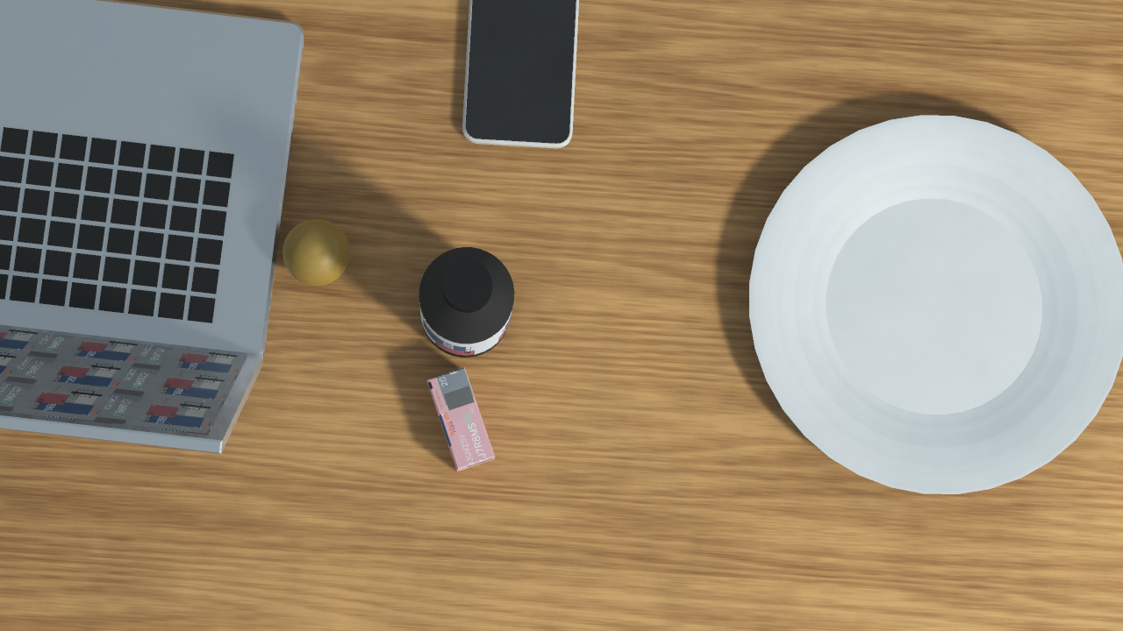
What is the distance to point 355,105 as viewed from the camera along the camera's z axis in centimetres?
157.4

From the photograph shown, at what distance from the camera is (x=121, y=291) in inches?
60.59

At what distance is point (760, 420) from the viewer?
5.125 ft

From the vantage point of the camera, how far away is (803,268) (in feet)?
5.136

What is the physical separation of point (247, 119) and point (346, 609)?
323 mm

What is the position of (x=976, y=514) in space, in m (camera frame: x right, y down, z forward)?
(0.270, 0.130, 1.561)

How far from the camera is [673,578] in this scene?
154.7 centimetres

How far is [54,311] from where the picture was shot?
60.49 inches

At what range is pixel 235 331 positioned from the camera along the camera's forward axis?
1.540m

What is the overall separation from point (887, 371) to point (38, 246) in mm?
555

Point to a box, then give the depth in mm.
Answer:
(461, 419), 1527 mm

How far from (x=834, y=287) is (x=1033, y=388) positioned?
14.5cm

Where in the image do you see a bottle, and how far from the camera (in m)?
[466, 301], 1.425 m

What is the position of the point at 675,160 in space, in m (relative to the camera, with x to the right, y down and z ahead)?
(0.075, -0.102, 1.580)

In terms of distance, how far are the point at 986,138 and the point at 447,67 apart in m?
0.357

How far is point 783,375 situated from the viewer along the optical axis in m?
1.549
